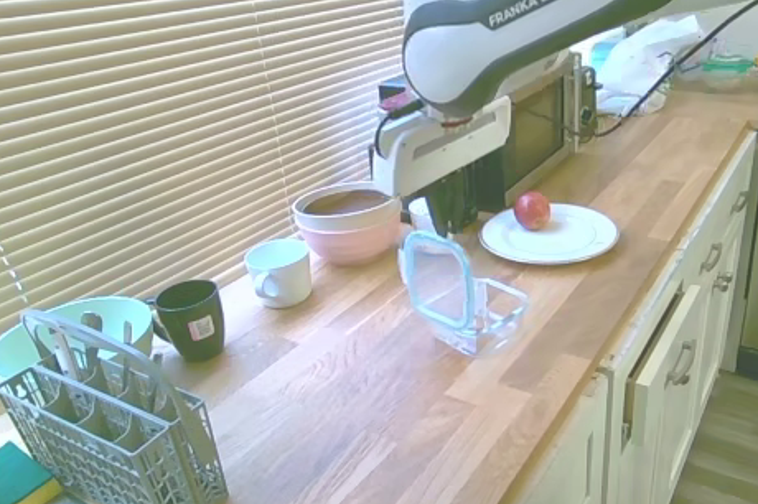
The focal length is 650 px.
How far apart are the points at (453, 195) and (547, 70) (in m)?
0.22
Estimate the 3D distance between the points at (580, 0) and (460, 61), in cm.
11.0
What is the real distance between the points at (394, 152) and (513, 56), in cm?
20.8
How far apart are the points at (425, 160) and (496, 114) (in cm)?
12.1
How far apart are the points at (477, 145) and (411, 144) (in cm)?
11.4
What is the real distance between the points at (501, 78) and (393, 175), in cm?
20.2
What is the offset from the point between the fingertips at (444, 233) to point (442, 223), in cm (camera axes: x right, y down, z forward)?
-0.1, -1.2, -2.4
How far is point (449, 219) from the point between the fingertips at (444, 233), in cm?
3.0
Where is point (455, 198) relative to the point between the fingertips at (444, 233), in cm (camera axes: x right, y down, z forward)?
1.5, -4.2, -3.2
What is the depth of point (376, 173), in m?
0.70
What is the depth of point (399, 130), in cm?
67.4
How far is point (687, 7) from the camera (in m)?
0.46
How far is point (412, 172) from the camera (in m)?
0.70
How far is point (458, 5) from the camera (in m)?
0.52
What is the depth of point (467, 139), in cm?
75.1
